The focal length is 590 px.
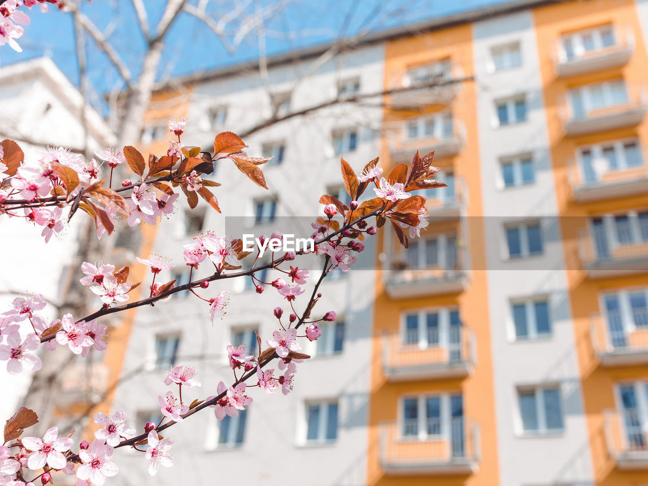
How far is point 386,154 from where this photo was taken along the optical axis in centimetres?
1775

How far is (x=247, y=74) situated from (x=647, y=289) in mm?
10142

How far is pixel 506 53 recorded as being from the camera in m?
18.2

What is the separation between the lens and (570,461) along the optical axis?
1184 centimetres

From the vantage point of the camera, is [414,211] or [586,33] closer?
[414,211]

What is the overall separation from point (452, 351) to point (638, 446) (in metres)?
4.26

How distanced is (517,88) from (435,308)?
23.0 feet

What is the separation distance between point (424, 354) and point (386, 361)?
36.4 inches

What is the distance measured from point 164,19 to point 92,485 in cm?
607

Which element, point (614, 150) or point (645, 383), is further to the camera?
point (614, 150)

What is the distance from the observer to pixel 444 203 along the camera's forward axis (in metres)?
15.7

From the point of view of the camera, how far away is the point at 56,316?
231 inches

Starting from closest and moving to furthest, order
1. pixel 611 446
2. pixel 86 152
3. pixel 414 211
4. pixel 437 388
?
pixel 414 211 < pixel 86 152 < pixel 611 446 < pixel 437 388

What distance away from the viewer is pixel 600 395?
12312 mm

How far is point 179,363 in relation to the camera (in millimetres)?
14699

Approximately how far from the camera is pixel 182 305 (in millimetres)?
17373

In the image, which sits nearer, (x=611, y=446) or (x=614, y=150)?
(x=611, y=446)

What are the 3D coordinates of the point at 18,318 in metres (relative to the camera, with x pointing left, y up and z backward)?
(0.77, -0.19, -1.52)

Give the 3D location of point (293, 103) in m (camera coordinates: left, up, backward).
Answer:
(1.03, 4.74, -20.26)

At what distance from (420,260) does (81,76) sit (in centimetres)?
1117

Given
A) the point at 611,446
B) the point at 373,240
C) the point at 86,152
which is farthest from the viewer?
the point at 373,240

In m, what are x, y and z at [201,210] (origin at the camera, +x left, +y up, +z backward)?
(3.67, 0.97, -17.87)

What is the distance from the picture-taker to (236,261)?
1.83 m
